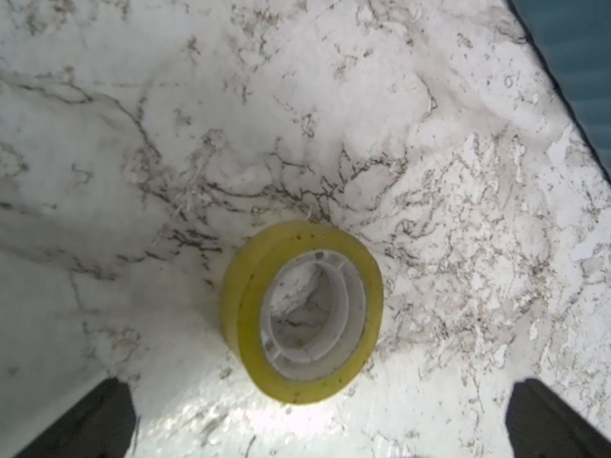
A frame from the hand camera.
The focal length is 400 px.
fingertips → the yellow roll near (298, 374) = 0.019 m
